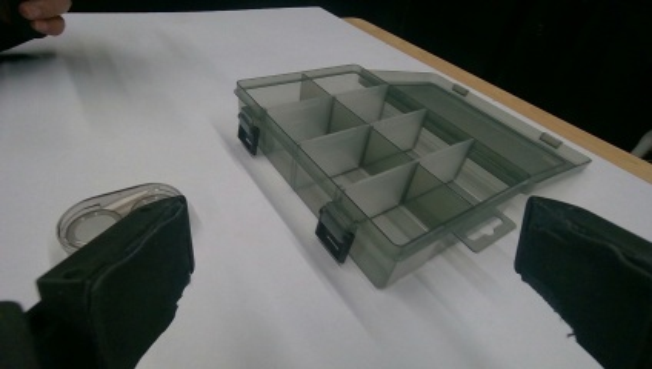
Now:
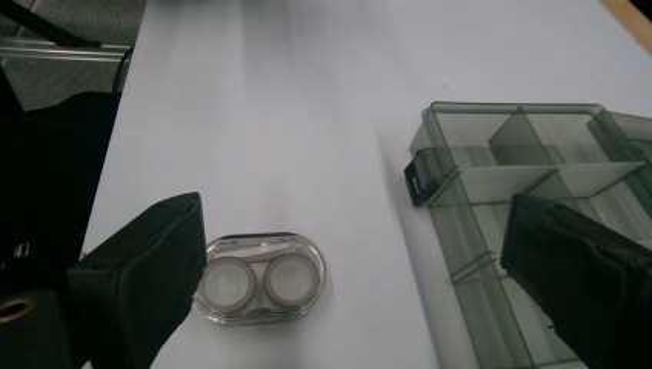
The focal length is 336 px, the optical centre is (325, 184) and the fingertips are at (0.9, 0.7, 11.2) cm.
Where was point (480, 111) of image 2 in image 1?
[277, 82]
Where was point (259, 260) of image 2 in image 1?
[123, 206]
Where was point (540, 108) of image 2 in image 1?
[318, 73]
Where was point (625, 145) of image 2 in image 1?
[389, 88]
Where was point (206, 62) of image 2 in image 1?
[42, 109]
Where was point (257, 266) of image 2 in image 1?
[123, 210]
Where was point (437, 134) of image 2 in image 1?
[249, 100]
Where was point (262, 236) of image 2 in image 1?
[120, 191]
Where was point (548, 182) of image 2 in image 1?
[338, 110]
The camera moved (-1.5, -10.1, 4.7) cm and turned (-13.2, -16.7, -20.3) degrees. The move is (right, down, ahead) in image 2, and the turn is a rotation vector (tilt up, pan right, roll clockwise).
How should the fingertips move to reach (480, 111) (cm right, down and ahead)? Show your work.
In image 1: (277, 82)
Lens distortion: small
Without the rotation = (277, 82) rotated by (13.2, 16.7, 20.3) degrees = (433, -6)
Parallax in y = -6 - 111 = -117 px
Pixels from centre = -6 - 184 = -190 px
Depth = (focal length * move down - pixels from centre * move ahead) / parallax = (336 * (-10.1) - (-190) * 4.7) / (-117) = (-3393.6 - (-893)) / (-117) = -2500.6 / (-117) = 21.4 cm
Right of the camera = (x - centre x) * depth / focal length = (480 - 325) * 21.4 / 336 = 9.9 cm
Down from the camera = (y - centre y) * depth / focal length = (111 - 184) * 21.4 / 336 = -4.6 cm
Offset = (right, down, depth) - fingertips = (9.9, -4.6, 21.4) - (0.9, 0.7, 11.2) = (9.0, -5.3, 10.2) cm
Would the fingertips close on that exact spot? no
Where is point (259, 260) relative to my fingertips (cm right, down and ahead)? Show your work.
In image 1: (123, 206)
Lens distortion: small
Without the rotation = (123, 206) rotated by (13.2, 16.7, 20.3) degrees = (251, 82)
Parallax in y = 82 - 260 = -178 px
Pixels from centre = 82 - 184 = -102 px
Depth = (focal length * move down - pixels from centre * move ahead) / parallax = (336 * (-10.1) - (-102) * 4.7) / (-178) = (-3393.6 - (-479.4)) / (-178) = -2914.2 / (-178) = 16.4 cm
Right of the camera = (x - centre x) * depth / focal length = (259 - 325) * 16.4 / 336 = -3.2 cm
Down from the camera = (y - centre y) * depth / focal length = (260 - 184) * 16.4 / 336 = 3.7 cm
Offset = (right, down, depth) - fingertips = (-3.2, 3.7, 16.4) - (0.9, 0.7, 11.2) = (-4.1, 3.0, 5.2) cm
Would the fingertips close on that exact spot? no
